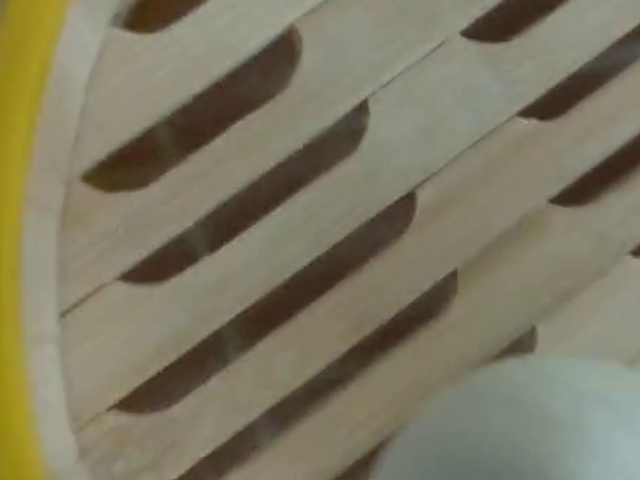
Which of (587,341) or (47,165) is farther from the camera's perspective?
(587,341)

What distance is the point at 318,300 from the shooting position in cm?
17.7

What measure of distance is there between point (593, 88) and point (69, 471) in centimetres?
9.1

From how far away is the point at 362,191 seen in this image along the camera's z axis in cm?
17.8

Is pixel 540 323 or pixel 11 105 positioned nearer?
pixel 11 105

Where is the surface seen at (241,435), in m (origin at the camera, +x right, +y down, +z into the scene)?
(-0.011, 0.028, 0.178)

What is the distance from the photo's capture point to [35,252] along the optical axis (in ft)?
0.463

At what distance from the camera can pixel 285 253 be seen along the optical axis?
0.176m

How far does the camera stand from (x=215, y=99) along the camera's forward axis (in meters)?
0.176

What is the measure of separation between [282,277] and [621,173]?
5.2 centimetres

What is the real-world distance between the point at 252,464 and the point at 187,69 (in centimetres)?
5.5

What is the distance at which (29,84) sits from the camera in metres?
0.138

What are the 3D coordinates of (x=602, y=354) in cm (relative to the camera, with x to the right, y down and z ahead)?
(4.2, 1.7, 18.1)

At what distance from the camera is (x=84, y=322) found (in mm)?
172

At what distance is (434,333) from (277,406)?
2.5 cm

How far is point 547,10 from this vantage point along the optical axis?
7.10 inches
